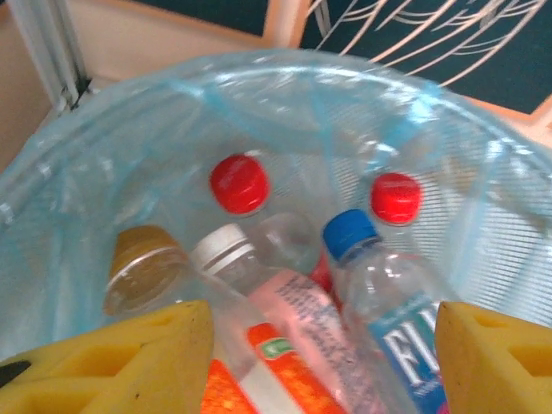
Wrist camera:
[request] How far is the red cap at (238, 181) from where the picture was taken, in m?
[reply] 0.206 meters
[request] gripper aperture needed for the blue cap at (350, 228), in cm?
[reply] 1.9 centimeters
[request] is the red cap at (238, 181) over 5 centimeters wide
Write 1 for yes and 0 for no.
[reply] 0
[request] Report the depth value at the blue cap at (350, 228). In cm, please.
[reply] 22.5 centimeters
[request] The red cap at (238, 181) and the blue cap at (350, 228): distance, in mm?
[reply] 68 millimeters
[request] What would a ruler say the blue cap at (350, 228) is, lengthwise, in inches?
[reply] 1.1 inches
